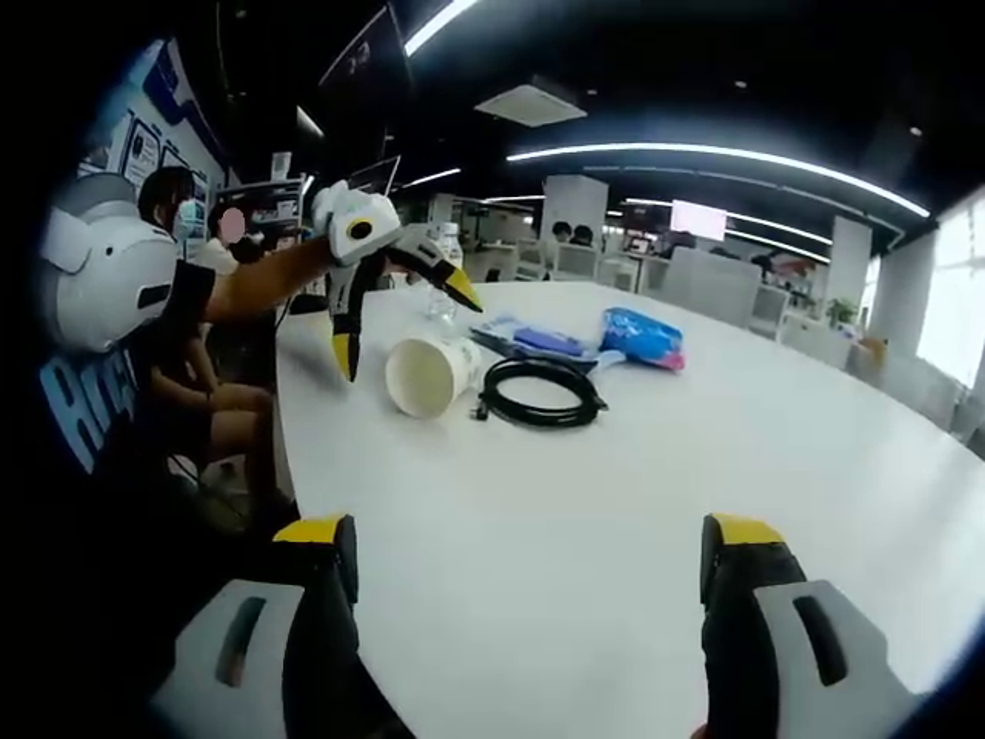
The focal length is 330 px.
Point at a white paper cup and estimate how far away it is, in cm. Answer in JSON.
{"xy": [428, 370], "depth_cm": 27.9}
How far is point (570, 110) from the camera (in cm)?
259.5
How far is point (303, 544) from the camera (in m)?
0.070
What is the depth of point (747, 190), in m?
3.205
